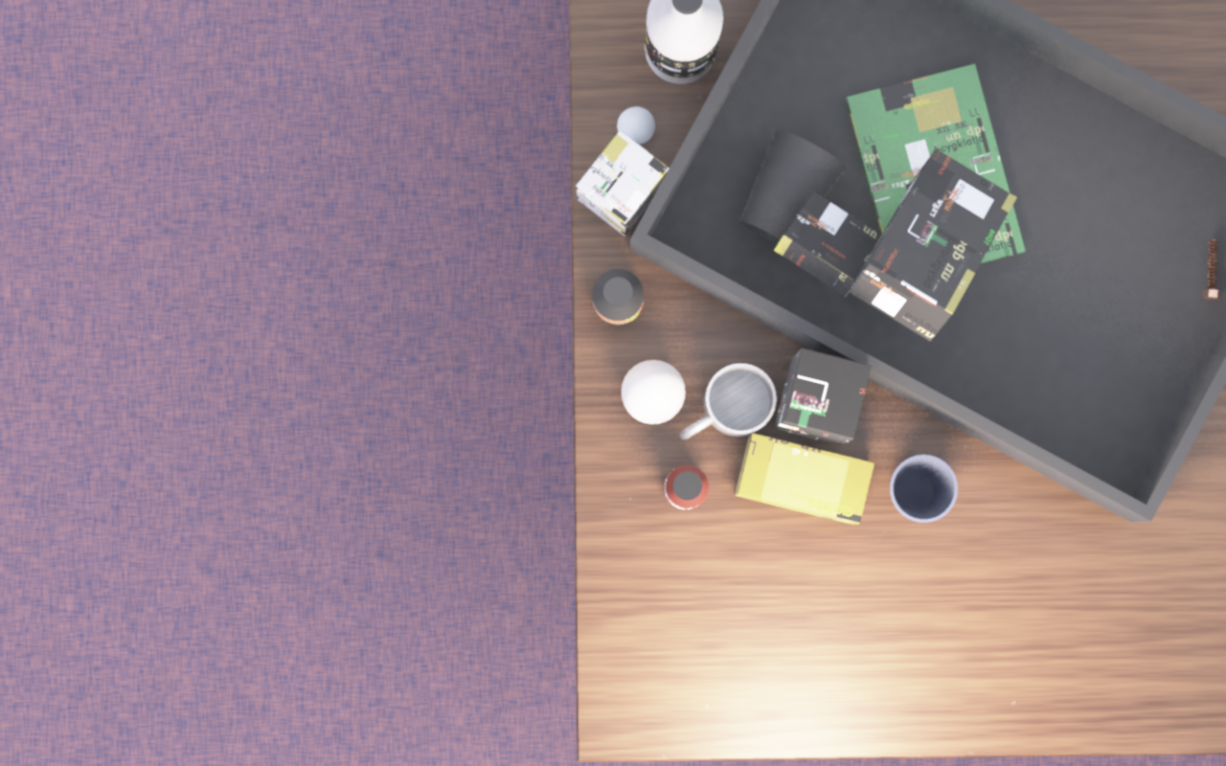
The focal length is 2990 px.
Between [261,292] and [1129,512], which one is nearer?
[1129,512]

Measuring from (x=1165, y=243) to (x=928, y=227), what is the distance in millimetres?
316

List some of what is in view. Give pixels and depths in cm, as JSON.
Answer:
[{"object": "bottle", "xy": [686, 486], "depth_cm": 304.1}, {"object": "box", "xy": [805, 479], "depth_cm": 306.7}]

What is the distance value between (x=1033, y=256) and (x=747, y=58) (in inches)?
14.43

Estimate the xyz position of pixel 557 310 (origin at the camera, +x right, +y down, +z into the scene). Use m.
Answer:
(-0.073, -0.095, 3.935)

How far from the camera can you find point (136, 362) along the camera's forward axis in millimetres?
3932

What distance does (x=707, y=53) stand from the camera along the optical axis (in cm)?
301.8

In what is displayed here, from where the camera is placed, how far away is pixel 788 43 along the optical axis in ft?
10.391

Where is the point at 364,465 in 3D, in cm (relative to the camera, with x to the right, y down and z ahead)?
(-32.7, 10.9, 392.4)

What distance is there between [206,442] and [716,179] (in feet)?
3.425

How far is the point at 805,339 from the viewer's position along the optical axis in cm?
308.3

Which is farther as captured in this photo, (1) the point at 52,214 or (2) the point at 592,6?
(1) the point at 52,214

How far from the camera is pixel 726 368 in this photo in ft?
10.090

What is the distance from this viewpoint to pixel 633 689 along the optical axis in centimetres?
313.3

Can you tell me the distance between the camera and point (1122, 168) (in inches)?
124.40

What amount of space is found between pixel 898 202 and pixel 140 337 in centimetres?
122.1

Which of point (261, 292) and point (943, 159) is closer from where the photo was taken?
point (943, 159)

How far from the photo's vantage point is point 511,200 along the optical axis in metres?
3.943
